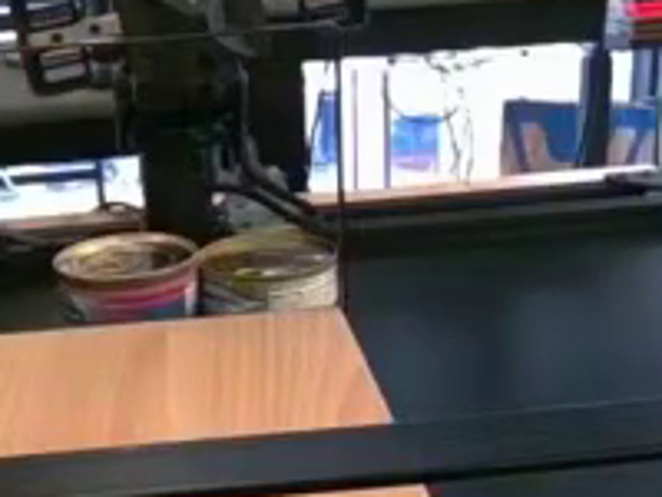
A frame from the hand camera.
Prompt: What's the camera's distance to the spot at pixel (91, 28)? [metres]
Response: 0.569 meters

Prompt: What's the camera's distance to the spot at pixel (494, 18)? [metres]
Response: 1.158 meters

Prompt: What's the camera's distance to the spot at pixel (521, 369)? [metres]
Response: 0.572 meters

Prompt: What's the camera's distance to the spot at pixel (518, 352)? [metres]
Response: 0.592 meters

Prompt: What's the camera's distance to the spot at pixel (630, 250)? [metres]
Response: 0.760 meters

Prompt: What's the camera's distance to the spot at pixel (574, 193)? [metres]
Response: 0.864 meters

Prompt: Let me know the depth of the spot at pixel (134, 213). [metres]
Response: 0.785 meters

